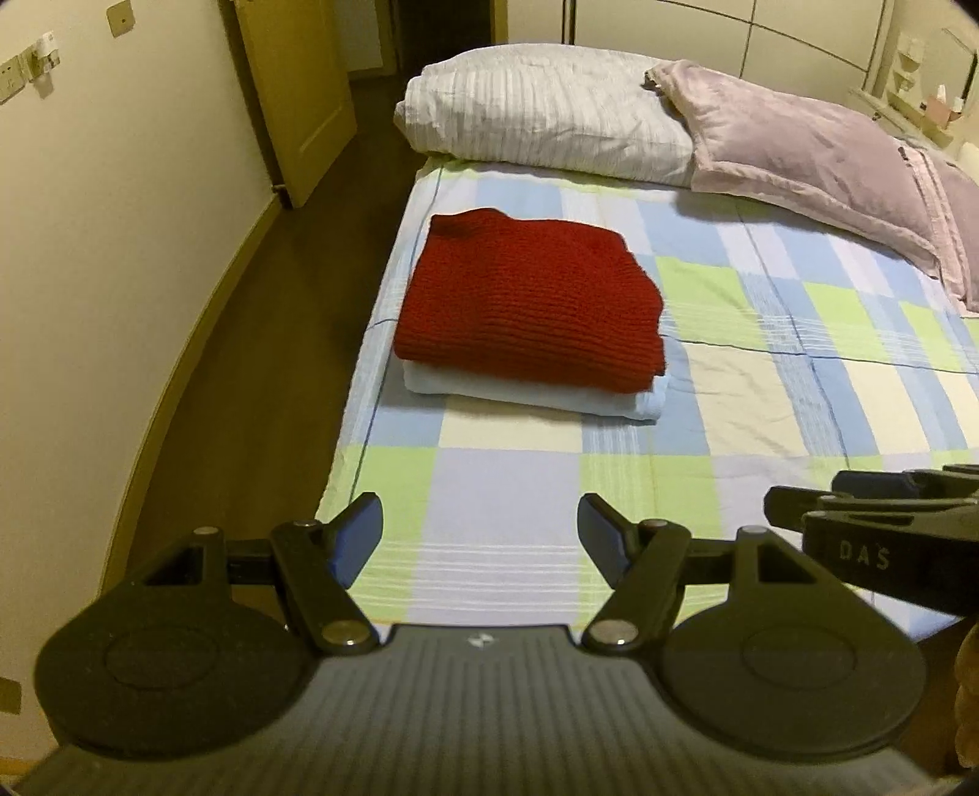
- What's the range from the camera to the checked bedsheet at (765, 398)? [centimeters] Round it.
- roughly 46cm
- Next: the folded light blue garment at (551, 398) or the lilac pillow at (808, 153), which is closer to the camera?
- the folded light blue garment
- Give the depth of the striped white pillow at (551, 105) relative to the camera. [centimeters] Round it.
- roughly 69cm
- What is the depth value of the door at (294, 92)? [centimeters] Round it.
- roughly 152cm
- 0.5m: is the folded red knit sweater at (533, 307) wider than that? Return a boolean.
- false
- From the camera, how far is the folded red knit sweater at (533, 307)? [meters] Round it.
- roughly 0.43m
